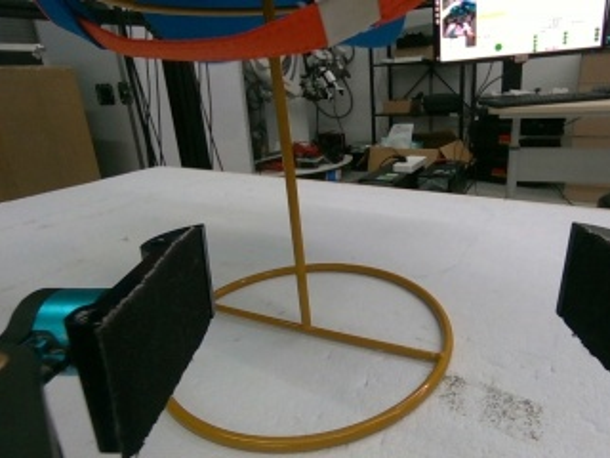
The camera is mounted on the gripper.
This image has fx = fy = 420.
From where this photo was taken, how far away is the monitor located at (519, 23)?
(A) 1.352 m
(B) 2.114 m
(A)

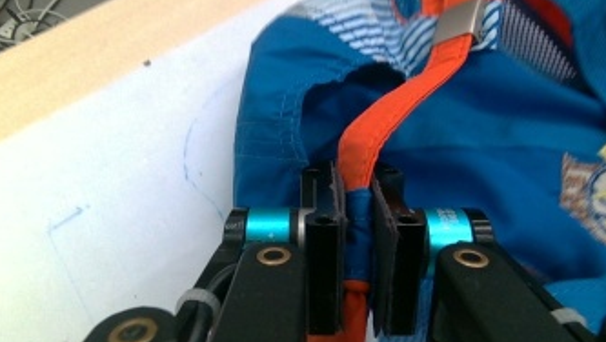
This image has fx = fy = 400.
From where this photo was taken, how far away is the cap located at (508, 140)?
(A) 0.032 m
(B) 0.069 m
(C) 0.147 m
(C)

